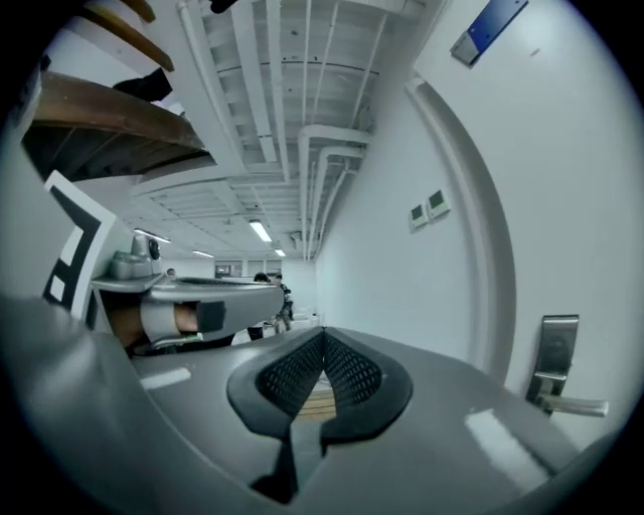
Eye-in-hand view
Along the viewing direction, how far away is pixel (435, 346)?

41.5 centimetres.

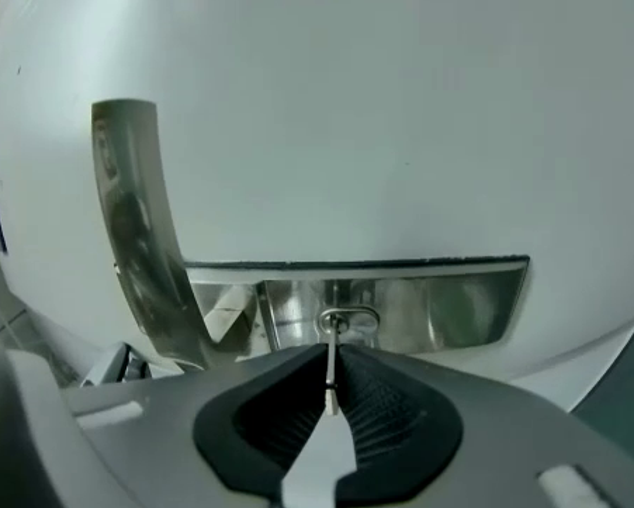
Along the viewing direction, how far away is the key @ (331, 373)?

9.9 centimetres.

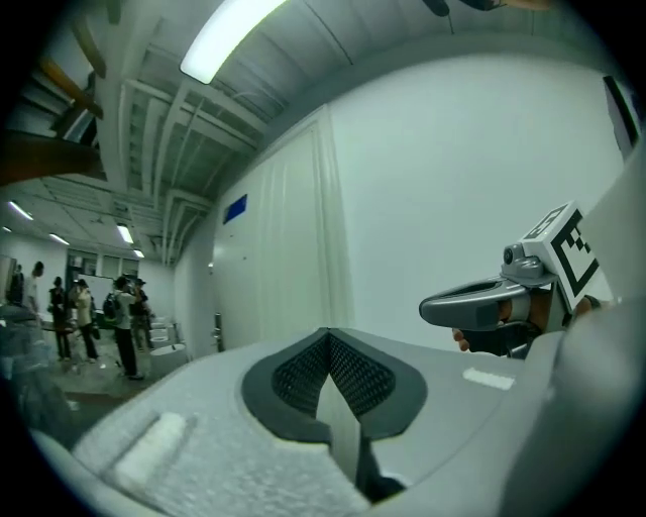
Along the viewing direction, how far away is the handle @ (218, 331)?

79.0 centimetres.

